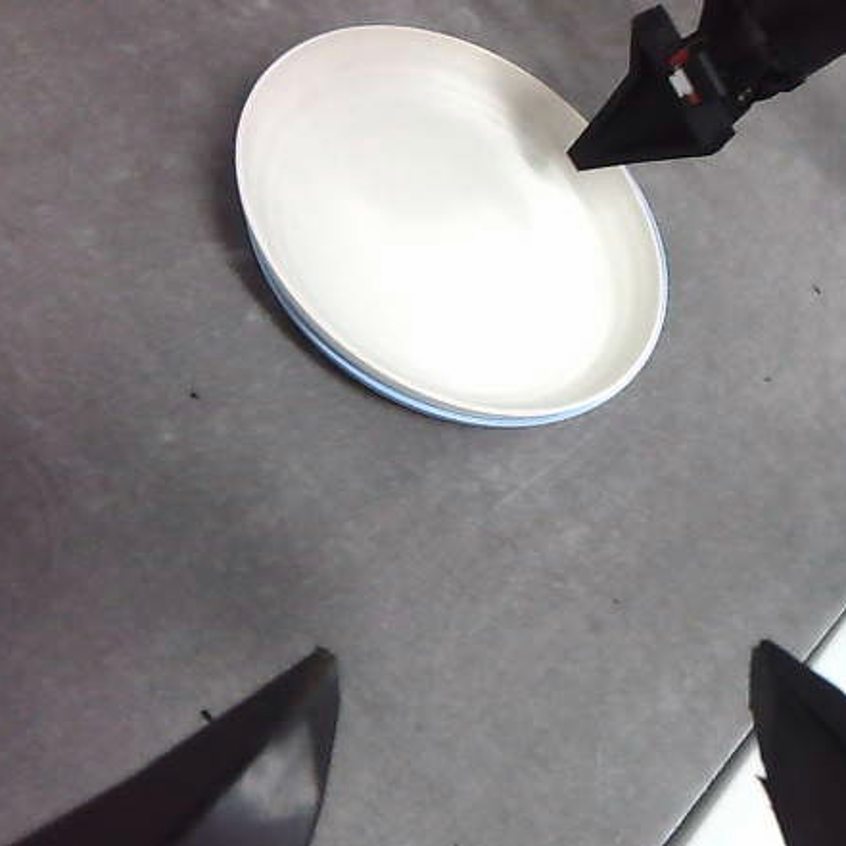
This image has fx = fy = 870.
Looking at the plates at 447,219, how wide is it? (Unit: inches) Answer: The plates at 447,219: about 8.2 inches.
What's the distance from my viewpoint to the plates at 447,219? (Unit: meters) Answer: The depth is 0.420 meters.
